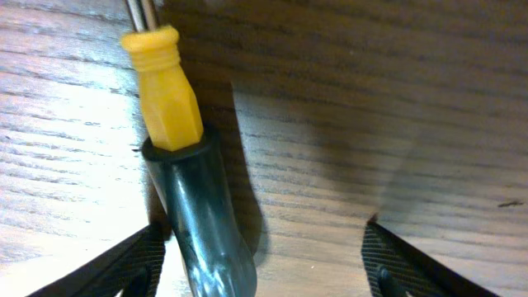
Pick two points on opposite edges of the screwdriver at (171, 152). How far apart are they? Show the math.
Real span ~ 1.7 cm
Edges: (145, 160), (218, 140)
Span in the image = sqrt((218 - 145)**2 + (160 - 140)**2) = 76 px
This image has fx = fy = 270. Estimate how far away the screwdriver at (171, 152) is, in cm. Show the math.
Depth = focal length * real span / span in the image = 270 * 1.7 / 76 = 6.0 cm
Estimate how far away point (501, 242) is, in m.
0.097
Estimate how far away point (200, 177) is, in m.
0.061
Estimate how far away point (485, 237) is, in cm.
9.6
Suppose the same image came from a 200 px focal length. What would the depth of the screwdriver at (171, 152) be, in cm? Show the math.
Depth = focal length * real span / span in the image = 200 * 1.7 / 76 = 4.5 cm
